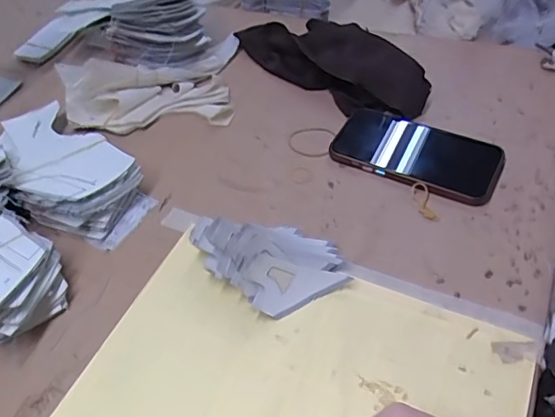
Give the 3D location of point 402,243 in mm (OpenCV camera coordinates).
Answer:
(111, 31, 454)

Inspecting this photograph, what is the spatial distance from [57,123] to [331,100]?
0.320 meters

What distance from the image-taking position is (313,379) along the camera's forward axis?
15.17 inches

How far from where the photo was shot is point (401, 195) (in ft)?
1.615

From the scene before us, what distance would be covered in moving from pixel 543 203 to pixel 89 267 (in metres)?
0.418

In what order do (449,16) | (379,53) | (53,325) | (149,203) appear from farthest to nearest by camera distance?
(449,16) > (379,53) > (149,203) > (53,325)

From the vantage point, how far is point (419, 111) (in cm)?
55.2

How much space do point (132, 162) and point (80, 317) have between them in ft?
0.504

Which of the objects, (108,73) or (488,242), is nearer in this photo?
(488,242)

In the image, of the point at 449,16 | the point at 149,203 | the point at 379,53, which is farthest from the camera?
the point at 449,16

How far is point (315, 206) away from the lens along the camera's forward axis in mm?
496

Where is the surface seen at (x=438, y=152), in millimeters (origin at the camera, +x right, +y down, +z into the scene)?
(162, -57, 512)

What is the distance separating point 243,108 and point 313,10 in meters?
0.227

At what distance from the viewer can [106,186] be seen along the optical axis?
48.5 centimetres

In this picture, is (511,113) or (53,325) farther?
(511,113)

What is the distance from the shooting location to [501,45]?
63.7cm

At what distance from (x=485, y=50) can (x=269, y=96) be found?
27.2 centimetres

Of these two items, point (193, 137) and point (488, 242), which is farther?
point (193, 137)

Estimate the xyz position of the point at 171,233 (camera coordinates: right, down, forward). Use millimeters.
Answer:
(-101, 24, 487)

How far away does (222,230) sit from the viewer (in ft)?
1.405

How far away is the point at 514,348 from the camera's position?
38.2cm

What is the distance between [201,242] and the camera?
1.419ft
